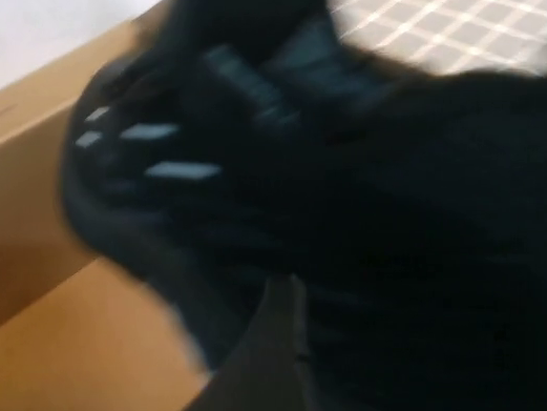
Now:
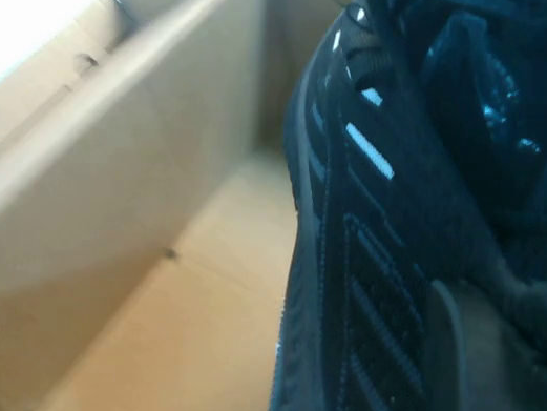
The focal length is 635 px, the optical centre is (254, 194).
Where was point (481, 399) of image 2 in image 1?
on the gripper
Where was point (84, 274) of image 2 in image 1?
[57, 246]
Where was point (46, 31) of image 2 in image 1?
[74, 35]
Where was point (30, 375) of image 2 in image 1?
out of view
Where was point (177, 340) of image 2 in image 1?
[131, 319]
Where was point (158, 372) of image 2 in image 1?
[107, 344]
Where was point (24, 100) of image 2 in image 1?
[43, 92]
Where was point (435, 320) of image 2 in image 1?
on the gripper
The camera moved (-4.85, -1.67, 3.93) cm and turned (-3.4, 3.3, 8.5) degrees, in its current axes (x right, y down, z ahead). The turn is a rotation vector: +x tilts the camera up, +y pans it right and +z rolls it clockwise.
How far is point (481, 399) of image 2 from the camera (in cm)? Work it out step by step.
In image 1: it moves with the camera, so can't triangulate
Estimated depth ≈ 7.1 cm
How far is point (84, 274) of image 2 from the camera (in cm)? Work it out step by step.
In image 1: (57, 246)
Lens distortion: small
Without the rotation = (57, 246) rotated by (3.4, -3.3, -8.5) degrees = (25, 241)
Parallax in x = 25 − 84 = -59 px
Pixels from centre = 25 − 254 = -229 px
Depth = (focal length × move right − pixels from centre × move ahead) / parallax = (635 × (-4.85) − (-229) × 3.93) / (-59) = (-3079.75 − (-899.97)) / (-59) = -2179.78 / (-59) = 36.9 cm
